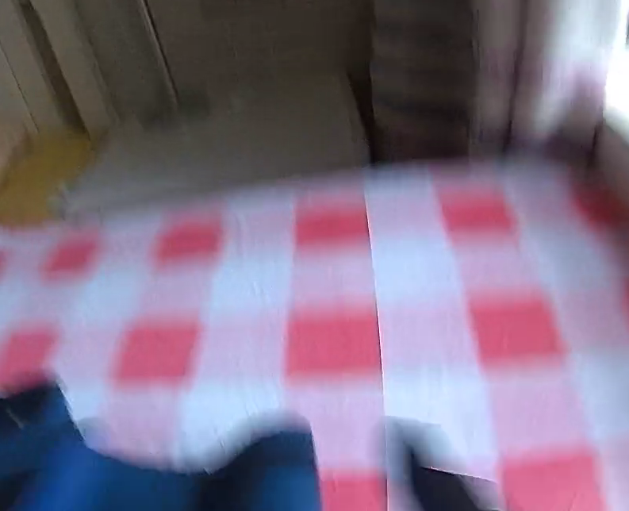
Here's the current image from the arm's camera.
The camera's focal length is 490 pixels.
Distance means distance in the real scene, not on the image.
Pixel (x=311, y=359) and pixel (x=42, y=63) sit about 40 in from each other.
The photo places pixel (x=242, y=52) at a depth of 39 in.
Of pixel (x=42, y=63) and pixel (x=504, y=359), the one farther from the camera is pixel (x=42, y=63).
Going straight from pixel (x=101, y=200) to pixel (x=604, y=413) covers 30 in.
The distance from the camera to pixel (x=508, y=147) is 16 in.
